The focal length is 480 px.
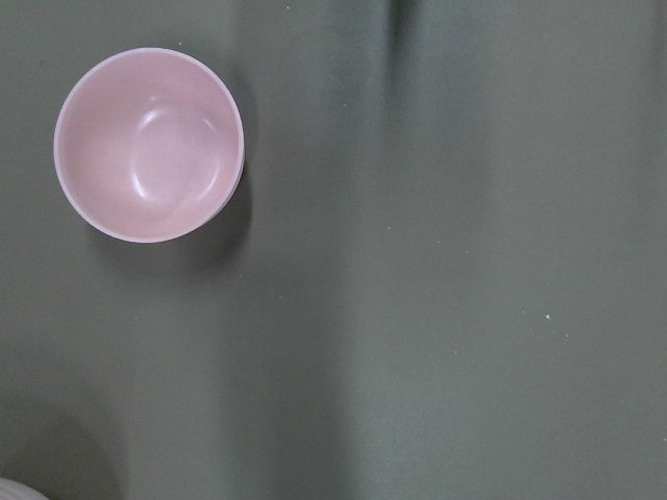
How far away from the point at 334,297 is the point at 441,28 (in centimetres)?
22.4

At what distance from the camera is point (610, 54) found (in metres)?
0.362

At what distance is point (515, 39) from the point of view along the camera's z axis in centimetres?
36.8

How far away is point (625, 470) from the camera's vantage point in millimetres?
354

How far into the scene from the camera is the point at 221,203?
0.343 meters

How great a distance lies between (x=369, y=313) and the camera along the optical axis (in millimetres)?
371

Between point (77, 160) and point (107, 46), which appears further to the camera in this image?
point (107, 46)

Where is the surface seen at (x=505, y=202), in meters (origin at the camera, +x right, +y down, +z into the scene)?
(0.130, -0.035, 0.366)

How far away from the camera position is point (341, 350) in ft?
1.219

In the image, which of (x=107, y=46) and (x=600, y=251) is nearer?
(x=600, y=251)

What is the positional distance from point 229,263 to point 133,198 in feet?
0.294

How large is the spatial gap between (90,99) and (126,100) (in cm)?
2.6

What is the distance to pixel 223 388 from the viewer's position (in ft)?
1.237

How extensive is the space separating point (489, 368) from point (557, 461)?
8.5 cm

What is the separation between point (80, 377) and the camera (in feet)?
1.264

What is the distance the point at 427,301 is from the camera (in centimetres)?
36.8

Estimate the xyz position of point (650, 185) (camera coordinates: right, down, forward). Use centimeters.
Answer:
(23.6, -4.7, 35.8)

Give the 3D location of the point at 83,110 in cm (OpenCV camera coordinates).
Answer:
(-18.2, -10.0, 35.0)

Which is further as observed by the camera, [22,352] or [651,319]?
[22,352]

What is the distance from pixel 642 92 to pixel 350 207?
0.235 m

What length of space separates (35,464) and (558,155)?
0.476 meters
